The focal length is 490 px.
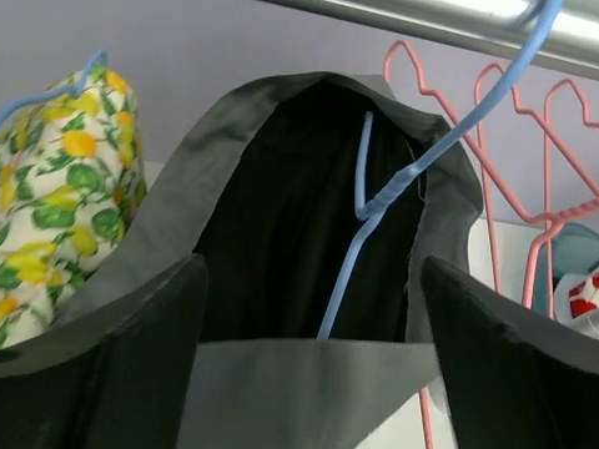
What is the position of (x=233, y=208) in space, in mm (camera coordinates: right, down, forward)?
(-42, -10, 320)

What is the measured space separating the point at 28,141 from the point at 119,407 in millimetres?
276

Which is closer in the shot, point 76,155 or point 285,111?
point 76,155

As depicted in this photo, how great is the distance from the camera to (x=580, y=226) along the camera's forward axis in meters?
0.793

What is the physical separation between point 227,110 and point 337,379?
0.200 m

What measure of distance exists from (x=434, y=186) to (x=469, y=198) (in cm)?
3.1

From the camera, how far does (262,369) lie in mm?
172

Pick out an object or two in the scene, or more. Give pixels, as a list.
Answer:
- blue hanger [422, 162]

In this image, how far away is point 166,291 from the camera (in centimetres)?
11.3

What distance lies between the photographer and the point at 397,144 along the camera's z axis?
11.68 inches

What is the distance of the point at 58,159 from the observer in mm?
286

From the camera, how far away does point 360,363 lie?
0.572ft

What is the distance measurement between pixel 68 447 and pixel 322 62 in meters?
0.505

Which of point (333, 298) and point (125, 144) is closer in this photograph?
point (333, 298)

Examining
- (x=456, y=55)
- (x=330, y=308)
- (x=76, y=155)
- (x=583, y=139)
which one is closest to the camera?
(x=330, y=308)

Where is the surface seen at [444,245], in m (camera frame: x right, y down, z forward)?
(0.076, 0.011, 0.250)

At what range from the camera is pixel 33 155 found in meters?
0.292

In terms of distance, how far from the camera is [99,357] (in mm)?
78
